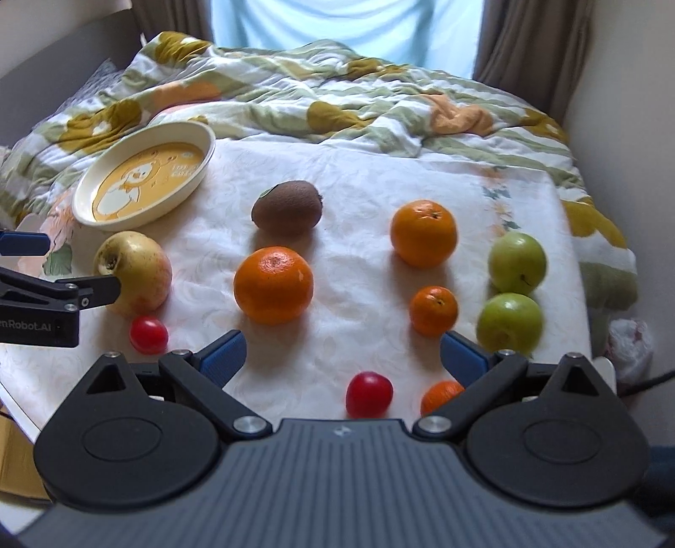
- depth at point x=590, y=132: 0.770 metres
- point x=158, y=429 z distance from camera: 0.048 metres
- camera range to point x=528, y=47: 0.886 metres
- depth excess of point x=382, y=51 over point x=282, y=108: 0.510 metres
- which nearer point x=465, y=215 or point x=221, y=150: point x=465, y=215
- true distance point x=282, y=108 to point x=158, y=429: 0.793 metres
